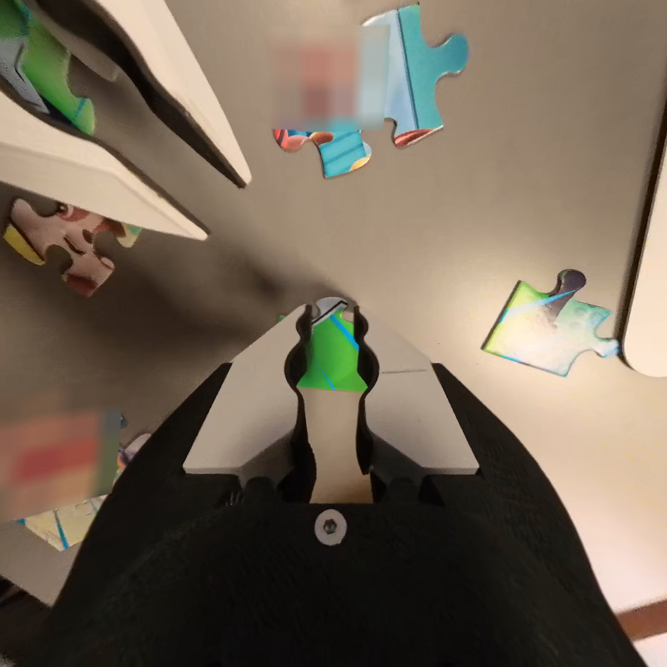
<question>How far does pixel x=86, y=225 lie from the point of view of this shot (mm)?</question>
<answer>I'd estimate 139 mm.</answer>
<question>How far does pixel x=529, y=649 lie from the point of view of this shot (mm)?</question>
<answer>I'd estimate 38 mm.</answer>
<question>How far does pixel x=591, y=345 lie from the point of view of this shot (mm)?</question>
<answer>I'd estimate 163 mm.</answer>
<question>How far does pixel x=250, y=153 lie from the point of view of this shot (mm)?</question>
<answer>I'd estimate 129 mm.</answer>
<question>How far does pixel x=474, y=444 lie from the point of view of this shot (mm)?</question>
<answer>I'd estimate 68 mm.</answer>
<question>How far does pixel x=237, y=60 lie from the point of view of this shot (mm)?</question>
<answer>I'd estimate 117 mm.</answer>
